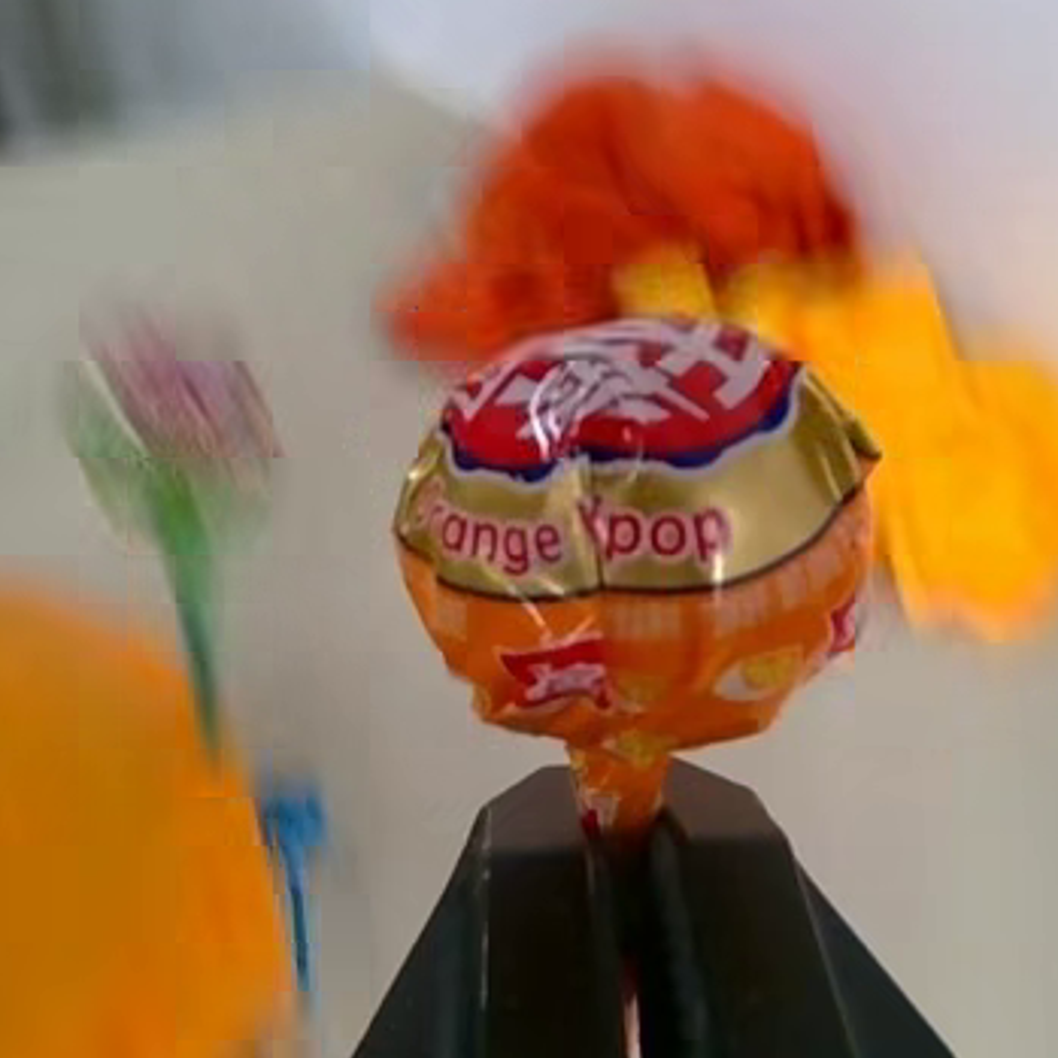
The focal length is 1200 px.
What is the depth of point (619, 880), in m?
0.080
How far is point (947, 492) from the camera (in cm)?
54.8
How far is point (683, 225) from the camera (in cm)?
69.4
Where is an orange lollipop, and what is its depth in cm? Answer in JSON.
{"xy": [635, 535], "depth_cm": 7.4}
